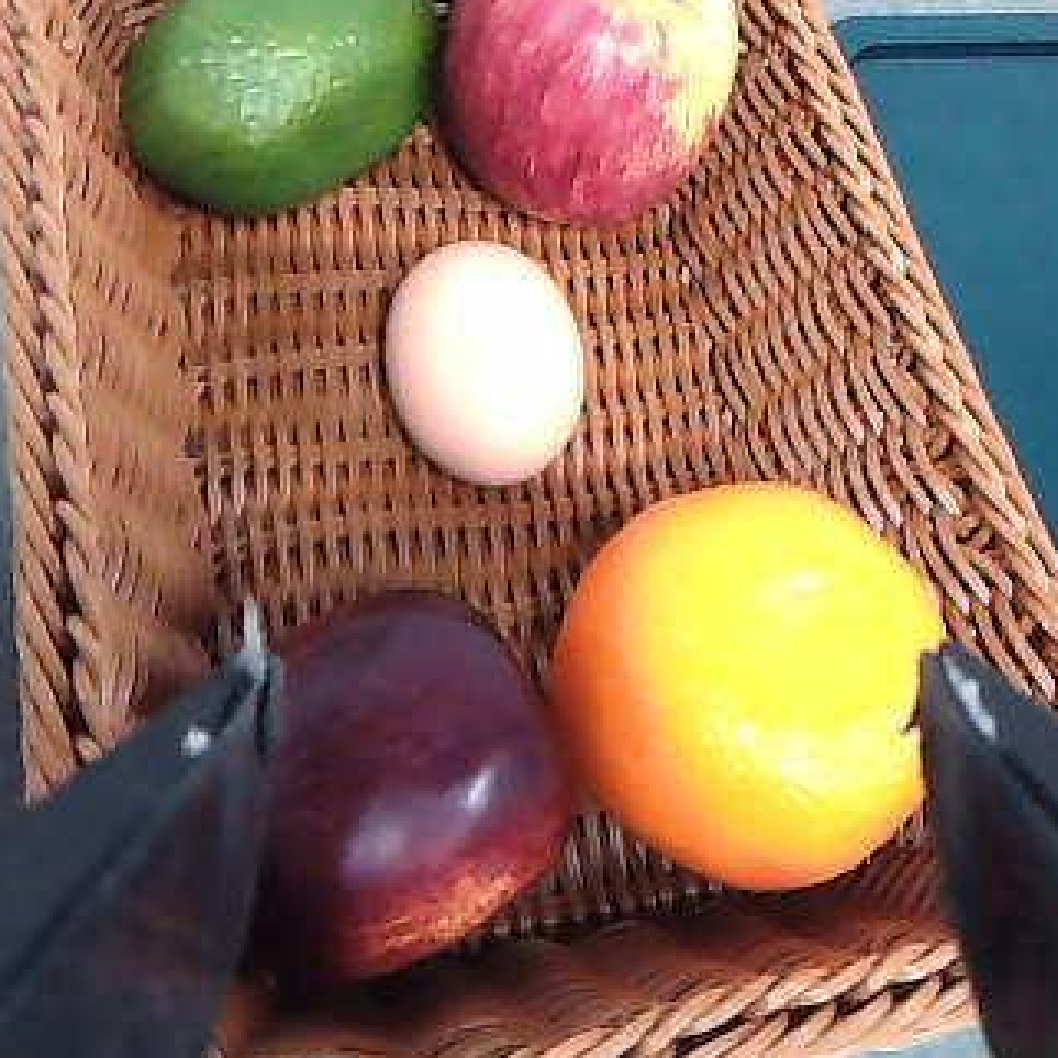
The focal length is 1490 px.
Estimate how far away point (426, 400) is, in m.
0.321
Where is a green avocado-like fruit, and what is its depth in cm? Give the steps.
Position in the image: (281, 74)
Edge pixels: (132, 151), (427, 4)
Size in the image = √((427 - 132)² + (151 - 4)²) = 330 px
Real size ≈ 7.6 cm
Distance from the camera = focal length · real size / size in the image = 1490 · 7.6 / 330 = 34.3 cm
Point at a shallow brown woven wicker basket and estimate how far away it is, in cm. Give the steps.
Position in the image: (209, 449)
Edge pixels: (3, 296), (925, 266)
Size in the image = √((925 - 3)² + (296 - 266)²) = 922 px
Real size ≈ 19.7 cm
Distance from the camera = focal length · real size / size in the image = 1490 · 19.7 / 922 = 31.8 cm
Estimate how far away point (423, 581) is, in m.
0.330
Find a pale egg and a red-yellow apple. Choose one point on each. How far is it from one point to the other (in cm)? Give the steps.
Pale egg: at (486, 344), depth ≈ 32.1 cm
Red-yellow apple: at (594, 21), depth ≈ 33.6 cm
Offset across the image ≈ 7.6 cm
Depth offset = 33.6 - 32.1 = 1.5 cm
Straight-line distance = √(offset across the image² + depth offset²) = √(7.6² + 1.5²) = 7.7 cm
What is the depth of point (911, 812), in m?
0.282
